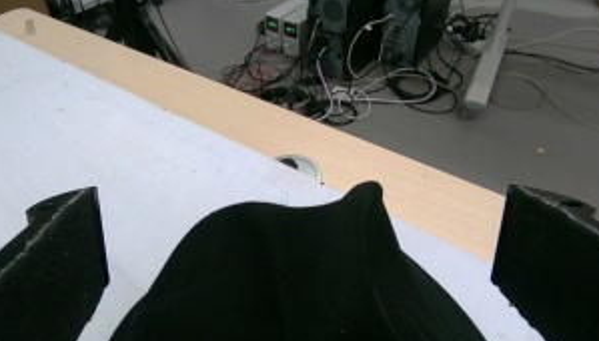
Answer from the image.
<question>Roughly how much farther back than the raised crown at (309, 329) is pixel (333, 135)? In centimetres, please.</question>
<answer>37.3</answer>
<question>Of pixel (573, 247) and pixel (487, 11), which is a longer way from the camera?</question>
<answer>pixel (487, 11)</answer>
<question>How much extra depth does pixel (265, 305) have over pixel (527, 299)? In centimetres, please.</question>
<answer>3.1</answer>
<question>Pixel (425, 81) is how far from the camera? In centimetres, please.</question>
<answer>171.1</answer>
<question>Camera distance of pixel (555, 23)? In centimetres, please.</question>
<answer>206.2</answer>
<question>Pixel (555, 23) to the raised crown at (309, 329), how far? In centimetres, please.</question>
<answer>236.5</answer>
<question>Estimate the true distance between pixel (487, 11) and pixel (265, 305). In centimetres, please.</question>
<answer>236.3</answer>
